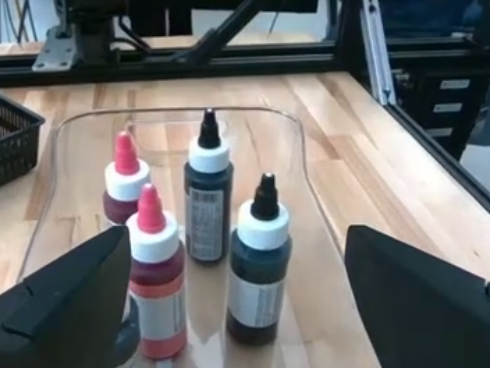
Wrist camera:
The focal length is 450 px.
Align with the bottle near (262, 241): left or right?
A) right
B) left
A
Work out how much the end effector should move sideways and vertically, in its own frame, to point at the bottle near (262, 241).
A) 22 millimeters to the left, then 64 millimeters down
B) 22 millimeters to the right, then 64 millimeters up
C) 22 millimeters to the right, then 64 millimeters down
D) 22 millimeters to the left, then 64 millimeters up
C
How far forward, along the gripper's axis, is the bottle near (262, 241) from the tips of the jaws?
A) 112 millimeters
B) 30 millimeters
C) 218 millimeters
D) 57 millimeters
A
